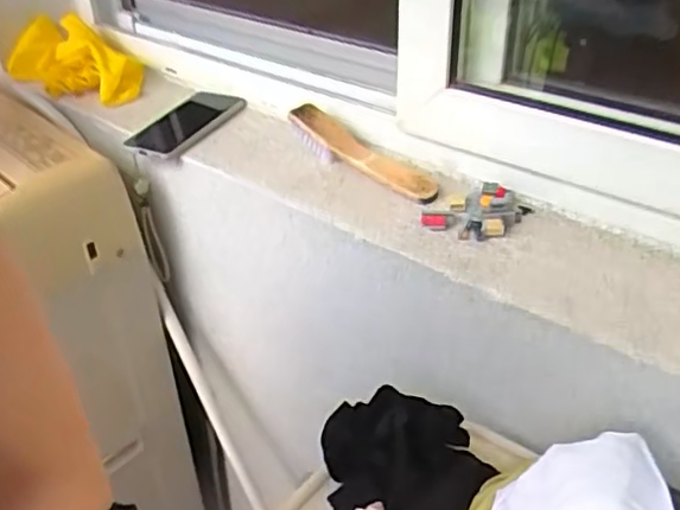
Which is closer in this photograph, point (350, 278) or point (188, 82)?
point (350, 278)

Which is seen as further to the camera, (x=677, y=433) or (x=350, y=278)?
(x=350, y=278)

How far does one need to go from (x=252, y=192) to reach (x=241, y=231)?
2.95 inches

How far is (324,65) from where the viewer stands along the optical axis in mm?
857

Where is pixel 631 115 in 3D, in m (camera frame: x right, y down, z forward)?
(0.249, -0.119, 0.598)

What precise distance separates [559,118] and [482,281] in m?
0.162

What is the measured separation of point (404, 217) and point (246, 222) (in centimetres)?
20.4

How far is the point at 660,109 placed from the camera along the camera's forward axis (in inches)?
24.19

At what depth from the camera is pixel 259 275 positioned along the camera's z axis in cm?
84.1

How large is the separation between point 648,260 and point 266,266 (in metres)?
0.412

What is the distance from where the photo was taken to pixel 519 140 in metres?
0.661

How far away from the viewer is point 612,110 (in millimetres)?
616

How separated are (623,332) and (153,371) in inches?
26.23

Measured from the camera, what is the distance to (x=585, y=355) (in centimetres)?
55.2

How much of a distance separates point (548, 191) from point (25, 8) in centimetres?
82.4

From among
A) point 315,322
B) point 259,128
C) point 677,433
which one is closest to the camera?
point 677,433

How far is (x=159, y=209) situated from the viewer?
911mm

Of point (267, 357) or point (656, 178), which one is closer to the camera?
point (656, 178)

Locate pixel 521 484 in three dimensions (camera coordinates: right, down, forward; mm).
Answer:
(131, 166, 506)

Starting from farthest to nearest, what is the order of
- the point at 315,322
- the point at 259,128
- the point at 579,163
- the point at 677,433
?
1. the point at 259,128
2. the point at 315,322
3. the point at 579,163
4. the point at 677,433

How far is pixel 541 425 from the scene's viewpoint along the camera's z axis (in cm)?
63.2

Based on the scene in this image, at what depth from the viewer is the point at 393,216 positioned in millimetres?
704

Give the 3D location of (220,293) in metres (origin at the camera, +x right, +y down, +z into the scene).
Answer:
(-0.156, 0.050, 0.915)
